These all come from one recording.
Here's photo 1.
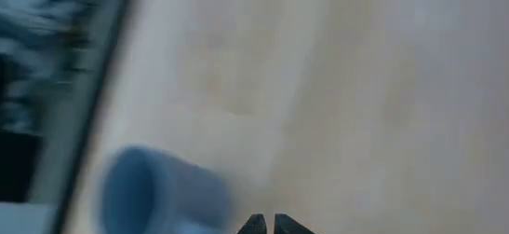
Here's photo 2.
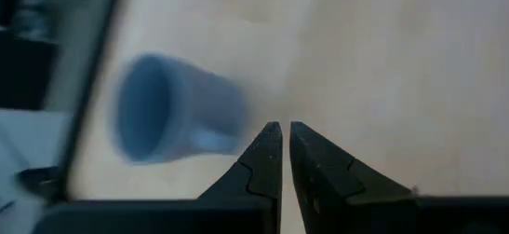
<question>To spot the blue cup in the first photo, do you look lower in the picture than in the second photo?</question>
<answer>Yes</answer>
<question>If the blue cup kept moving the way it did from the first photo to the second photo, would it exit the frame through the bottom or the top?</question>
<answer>The top</answer>
